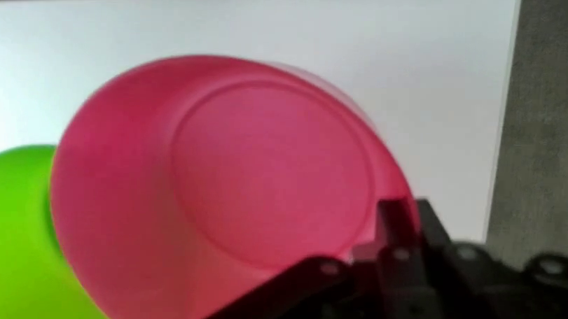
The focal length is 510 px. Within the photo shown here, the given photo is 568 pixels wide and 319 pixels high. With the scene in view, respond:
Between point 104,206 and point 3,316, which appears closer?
point 104,206

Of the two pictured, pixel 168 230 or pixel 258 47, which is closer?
pixel 168 230

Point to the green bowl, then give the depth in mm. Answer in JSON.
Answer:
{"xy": [10, 269], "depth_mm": 278}

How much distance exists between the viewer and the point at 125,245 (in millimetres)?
204

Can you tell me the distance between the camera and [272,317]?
102 millimetres

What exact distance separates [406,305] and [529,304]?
0.02 meters

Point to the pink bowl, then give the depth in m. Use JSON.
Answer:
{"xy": [269, 172], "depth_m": 0.199}

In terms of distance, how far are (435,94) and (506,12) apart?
45 millimetres

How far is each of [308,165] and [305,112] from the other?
0.02 m

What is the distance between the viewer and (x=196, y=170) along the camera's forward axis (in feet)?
0.67

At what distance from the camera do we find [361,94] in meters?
0.24

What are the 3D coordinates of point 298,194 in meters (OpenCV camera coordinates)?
(0.006, 0.014, 0.201)

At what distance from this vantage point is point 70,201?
19.0cm

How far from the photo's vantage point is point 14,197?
273mm

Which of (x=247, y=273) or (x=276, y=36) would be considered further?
(x=276, y=36)

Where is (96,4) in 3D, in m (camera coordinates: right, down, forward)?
(-0.089, -0.073, 0.251)

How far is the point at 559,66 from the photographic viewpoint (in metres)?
0.93

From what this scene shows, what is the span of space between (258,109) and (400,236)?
0.07 meters

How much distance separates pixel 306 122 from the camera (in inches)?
7.26
